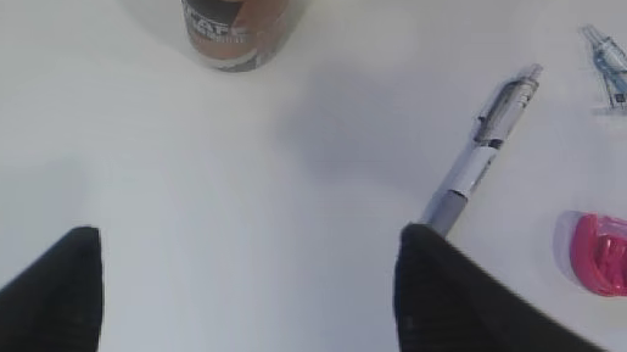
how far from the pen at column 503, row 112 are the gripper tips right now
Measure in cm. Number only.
26.9
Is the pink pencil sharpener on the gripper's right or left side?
right
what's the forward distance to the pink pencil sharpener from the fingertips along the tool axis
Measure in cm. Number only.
16.6
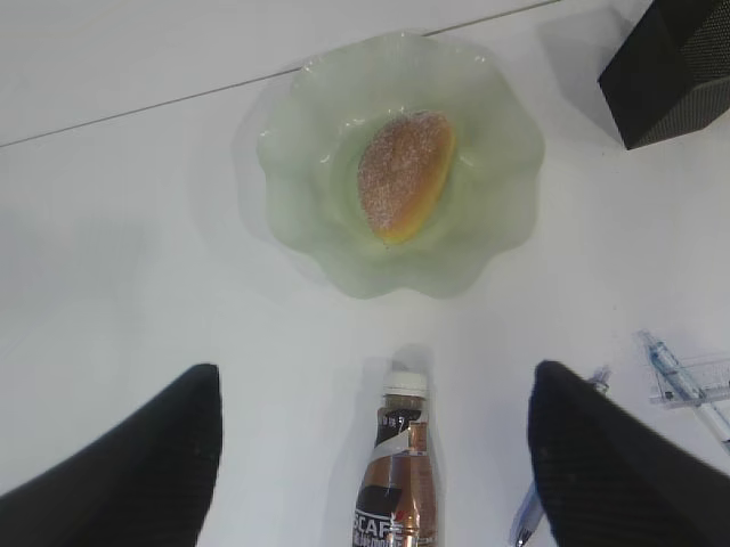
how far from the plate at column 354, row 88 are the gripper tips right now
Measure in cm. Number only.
38.4
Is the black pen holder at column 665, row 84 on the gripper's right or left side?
right
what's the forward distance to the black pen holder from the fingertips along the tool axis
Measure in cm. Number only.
32.7
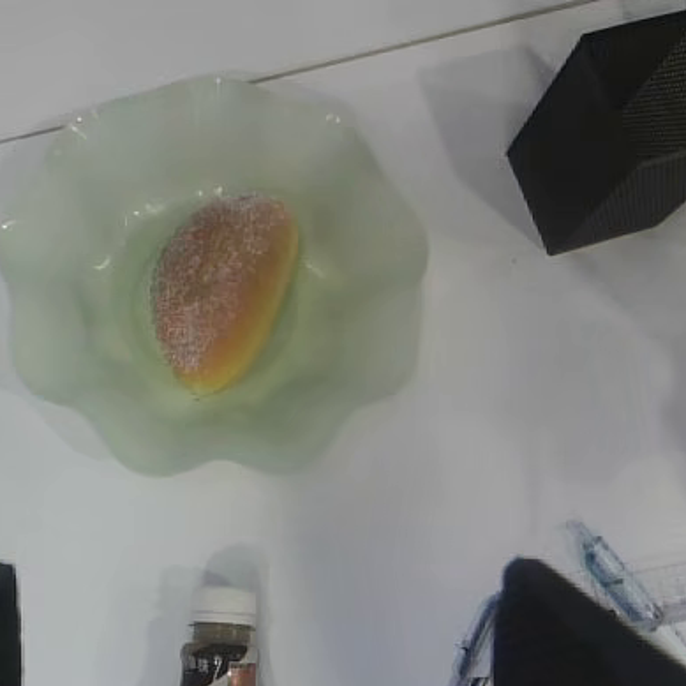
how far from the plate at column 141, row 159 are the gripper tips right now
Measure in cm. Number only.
39.2
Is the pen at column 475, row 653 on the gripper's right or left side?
right
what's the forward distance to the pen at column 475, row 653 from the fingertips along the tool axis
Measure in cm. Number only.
26.8
